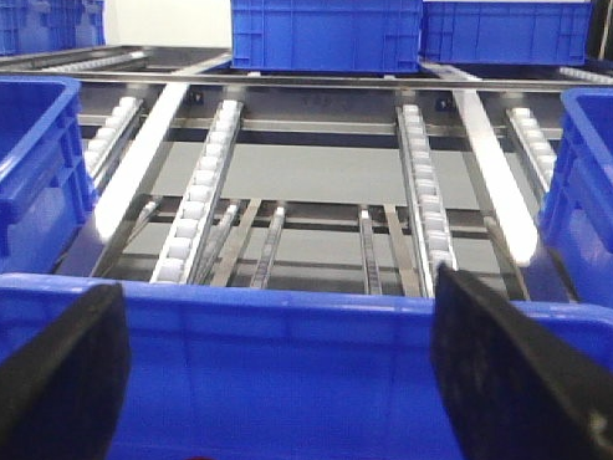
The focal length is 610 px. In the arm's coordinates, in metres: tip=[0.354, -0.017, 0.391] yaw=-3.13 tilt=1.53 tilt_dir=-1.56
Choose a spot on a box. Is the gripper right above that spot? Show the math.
Box: at (264, 378)
Going straight down, the gripper lands: below the picture
Error right in the picture ≈ -0.007 m
Error up in the picture ≈ 0.238 m
Picture right, in the arm's axes = (cos(yaw), sin(yaw)) = (cos(-3.13), sin(-3.13)) = (-1.000, -0.012)
Picture up, in the arm's axes = (-sin(yaw), cos(yaw)) = (0.012, -1.000)
Move = error right × picture right + error up × picture up = -0.007 × (-1.000, -0.012) + 0.238 × (0.012, -1.000) = (0.010, -0.238) m
Goal = tip + move = (0.354, -0.017) + (0.010, -0.238) = (0.364, -0.255) m
Length of the move = √(0.010² + (-0.238)²) = 0.238 m
Lined up (within 0.02 m)? 0.238 ≥ 0.02, so no
